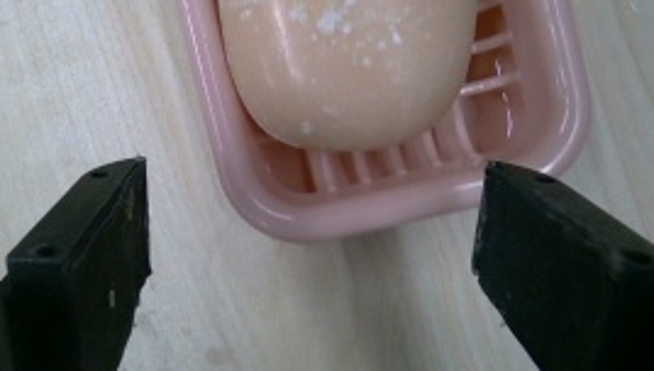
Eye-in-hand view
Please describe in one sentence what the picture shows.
A smooth, peach-coloured bar resembling soap rests in a pink, ribbed dish on a pale wood-grain surface, with two black gripper fingers visible at the sides.
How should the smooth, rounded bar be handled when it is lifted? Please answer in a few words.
Grip its sides gently but securely.
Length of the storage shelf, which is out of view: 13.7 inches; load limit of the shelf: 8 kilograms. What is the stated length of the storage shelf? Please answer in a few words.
13.7 inches
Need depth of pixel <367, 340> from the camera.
Measured from the camera, pixel <367, 340> is 15.8 cm away.
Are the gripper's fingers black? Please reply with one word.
Yes
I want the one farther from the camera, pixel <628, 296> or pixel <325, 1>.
From the camera's viewpoint, the farther of pixel <628, 296> and pixel <325, 1> is pixel <325, 1>.
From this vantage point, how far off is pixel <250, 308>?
From the lens, pixel <250, 308> is about 15.6 cm away.
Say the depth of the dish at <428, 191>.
The depth at the dish at <428, 191> is 12.2 cm.
